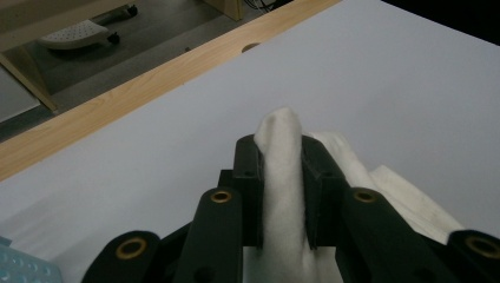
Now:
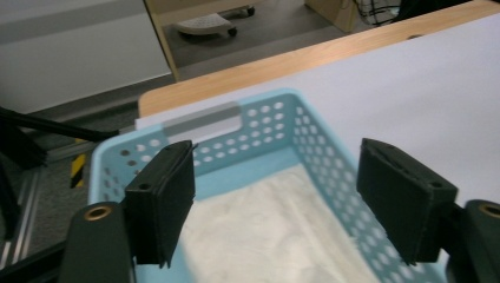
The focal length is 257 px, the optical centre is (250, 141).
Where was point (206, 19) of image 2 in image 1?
[77, 28]
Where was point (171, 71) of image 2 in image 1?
[40, 101]
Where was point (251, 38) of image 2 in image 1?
[137, 42]
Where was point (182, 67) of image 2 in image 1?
[58, 92]
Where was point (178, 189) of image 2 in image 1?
on the gripper
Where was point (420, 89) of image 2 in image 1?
[239, 128]
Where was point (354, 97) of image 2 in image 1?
[160, 158]
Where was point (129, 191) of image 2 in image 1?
on the gripper
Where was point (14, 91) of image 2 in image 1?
out of view
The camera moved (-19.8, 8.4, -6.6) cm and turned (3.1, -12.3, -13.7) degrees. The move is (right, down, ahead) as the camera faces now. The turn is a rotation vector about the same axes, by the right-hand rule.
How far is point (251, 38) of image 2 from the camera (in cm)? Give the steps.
Match in image 1: (137, 42)
Lens distortion: small
Without the rotation = (137, 42) rotated by (-3.1, 12.3, 13.7) degrees = (221, 47)
Shift in x = 221 − 251 = -30 px
Pixels from centre = 221 − 250 = -29 px
Depth = (focal length × move right − pixels from centre × move ahead) ÷ shift = (257 × (-19.8) − (-29) × (-6.6)) ÷ (-30) = (-5088.6 − 191.4) ÷ (-30) = -5280 ÷ (-30) = 176.0 cm
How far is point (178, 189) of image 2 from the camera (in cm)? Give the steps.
Match in image 1: it moves with the camera, so can't triangulate
Estimated depth ≈ 8.5 cm
